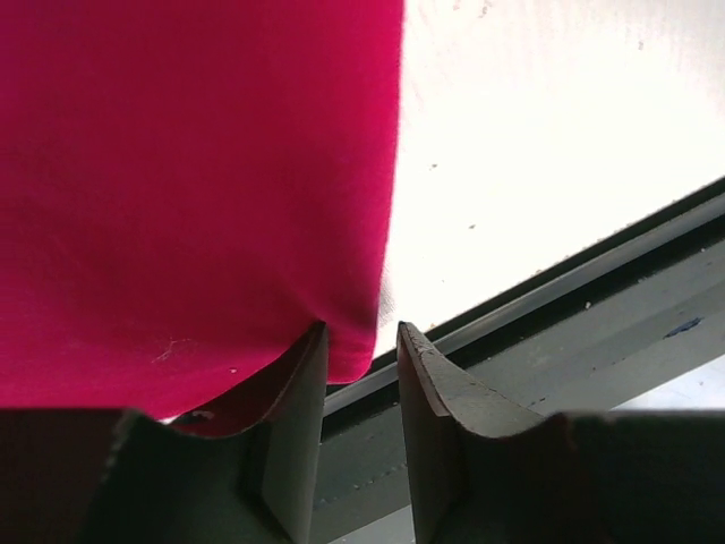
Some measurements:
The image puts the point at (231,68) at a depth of 0.084 m.
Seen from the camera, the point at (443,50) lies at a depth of 0.095 m.
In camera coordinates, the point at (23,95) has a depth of 0.079 m.
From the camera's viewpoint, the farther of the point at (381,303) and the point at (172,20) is the point at (381,303).
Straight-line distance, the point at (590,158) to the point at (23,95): 0.140 m.
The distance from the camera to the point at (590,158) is 0.131 m.
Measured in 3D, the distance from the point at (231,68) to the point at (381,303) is 0.088 m.
